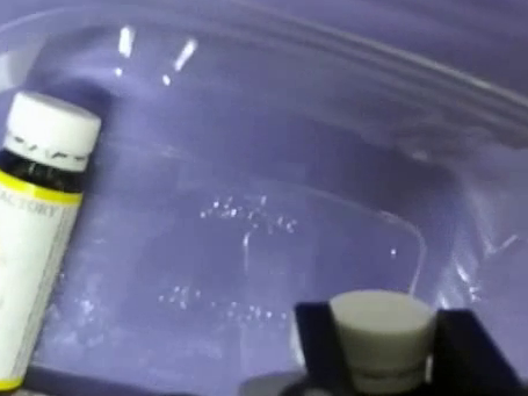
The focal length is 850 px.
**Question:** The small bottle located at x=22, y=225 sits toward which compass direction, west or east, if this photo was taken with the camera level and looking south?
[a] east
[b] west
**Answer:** a

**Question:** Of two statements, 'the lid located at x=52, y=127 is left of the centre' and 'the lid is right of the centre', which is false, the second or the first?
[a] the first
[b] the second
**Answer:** b

